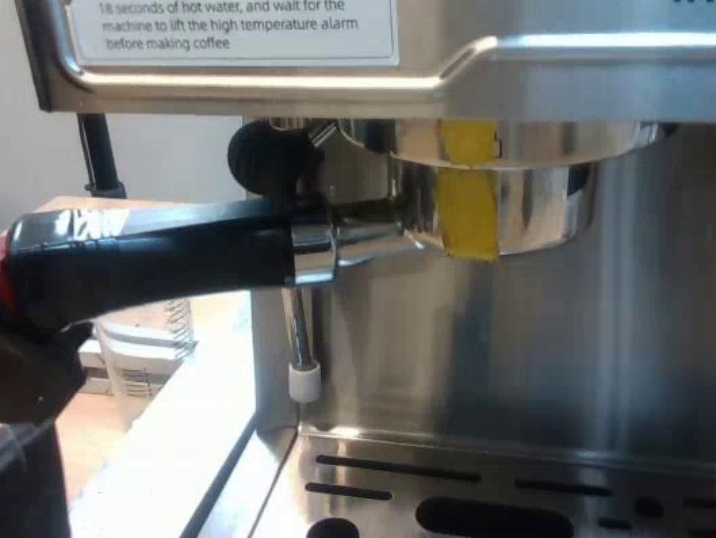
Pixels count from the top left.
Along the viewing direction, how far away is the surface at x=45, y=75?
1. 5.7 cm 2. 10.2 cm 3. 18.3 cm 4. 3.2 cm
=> 3.
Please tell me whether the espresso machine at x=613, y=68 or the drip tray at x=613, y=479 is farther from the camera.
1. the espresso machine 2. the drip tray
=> 2.
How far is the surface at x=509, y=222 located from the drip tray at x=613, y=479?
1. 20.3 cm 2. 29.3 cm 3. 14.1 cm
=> 3.
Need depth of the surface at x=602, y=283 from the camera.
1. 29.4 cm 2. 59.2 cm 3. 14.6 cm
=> 1.
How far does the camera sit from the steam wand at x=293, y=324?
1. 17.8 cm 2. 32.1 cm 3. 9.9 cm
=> 2.
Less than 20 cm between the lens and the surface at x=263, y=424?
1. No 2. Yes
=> 1.
